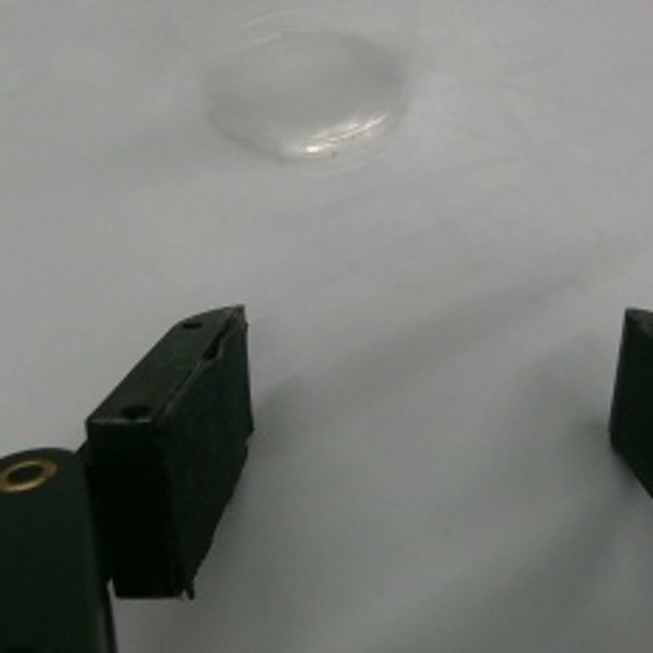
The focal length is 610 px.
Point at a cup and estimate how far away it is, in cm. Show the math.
Position in the image: (302, 40)
Edges: (198, 68), (409, 68)
Size in pixels = 409 - 198 = 211 px
Actual size ≈ 5.5 cm
Depth = focal length × actual size / size in pixels = 610 × 5.5 / 211 = 15.9 cm
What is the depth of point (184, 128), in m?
0.147
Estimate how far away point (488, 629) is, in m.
0.093
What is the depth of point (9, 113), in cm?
14.9
